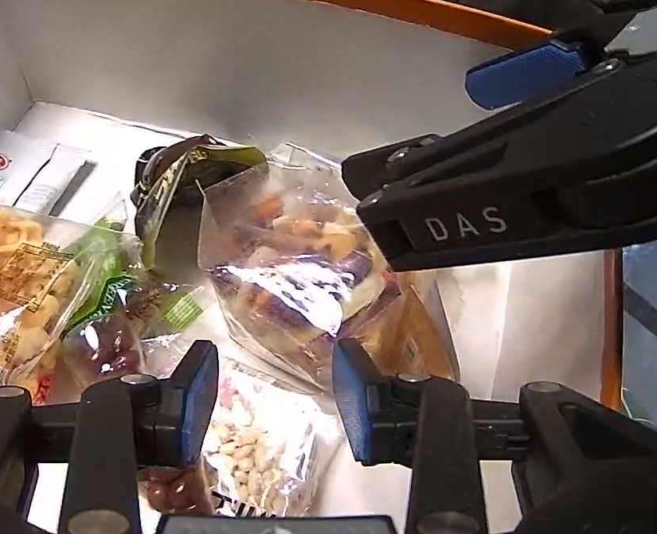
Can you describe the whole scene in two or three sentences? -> Several clear and colored packets of what look like snacks lie in a white-lined box with orange edges. Black gripper fingers with blue pads reach in from the bottom, and another black gripper marked DAS comes in from the right.
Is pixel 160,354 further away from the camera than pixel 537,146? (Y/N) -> Y
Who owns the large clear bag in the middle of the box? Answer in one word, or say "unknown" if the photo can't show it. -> Unknown
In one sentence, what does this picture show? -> It shows black grippers with blue pads over a white-lined box holding an assortment of packaged food.
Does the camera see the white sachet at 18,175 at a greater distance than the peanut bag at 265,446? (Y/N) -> Y
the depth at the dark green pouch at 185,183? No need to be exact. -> I'd estimate 232 mm.
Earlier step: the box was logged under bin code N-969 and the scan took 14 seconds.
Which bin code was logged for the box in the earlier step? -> Bin code N-969
